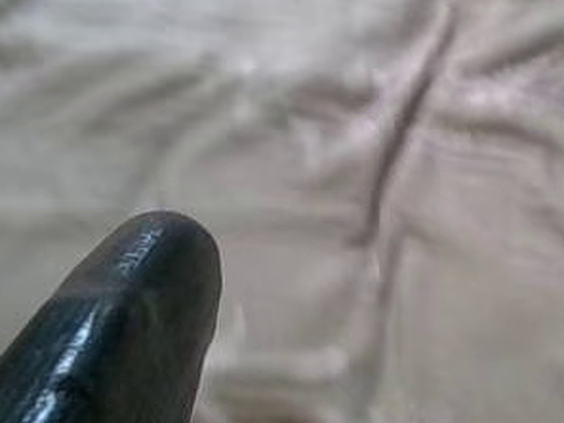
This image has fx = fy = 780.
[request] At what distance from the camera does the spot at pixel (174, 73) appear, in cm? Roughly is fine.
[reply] 54 centimetres or so.
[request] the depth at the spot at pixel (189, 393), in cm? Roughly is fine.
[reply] I'd estimate 10 centimetres.
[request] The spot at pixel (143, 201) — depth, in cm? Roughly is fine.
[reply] 47 centimetres or so.
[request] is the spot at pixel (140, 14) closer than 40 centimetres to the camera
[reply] Nope.
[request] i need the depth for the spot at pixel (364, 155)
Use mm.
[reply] Approximately 484 millimetres.
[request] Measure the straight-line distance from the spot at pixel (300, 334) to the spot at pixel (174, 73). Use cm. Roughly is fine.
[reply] About 22 centimetres.
